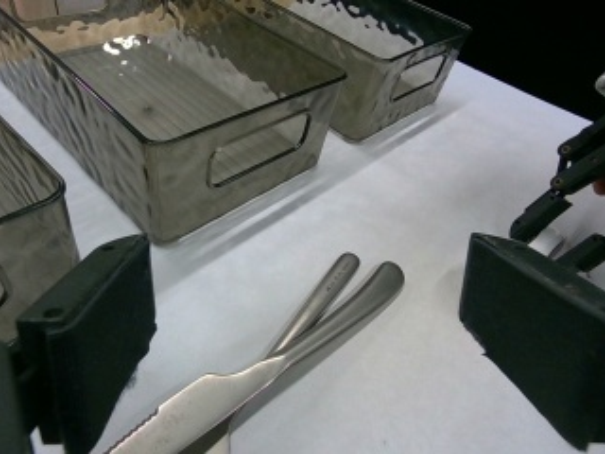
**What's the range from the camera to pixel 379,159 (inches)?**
Approximately 13.8 inches.

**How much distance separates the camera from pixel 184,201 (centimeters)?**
22.7 centimeters.

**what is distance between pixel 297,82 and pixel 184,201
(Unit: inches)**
5.4 inches

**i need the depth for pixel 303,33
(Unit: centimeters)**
Its depth is about 33.9 centimeters.

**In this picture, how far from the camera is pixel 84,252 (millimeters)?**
That's 227 millimeters.

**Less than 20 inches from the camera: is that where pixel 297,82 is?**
Yes.

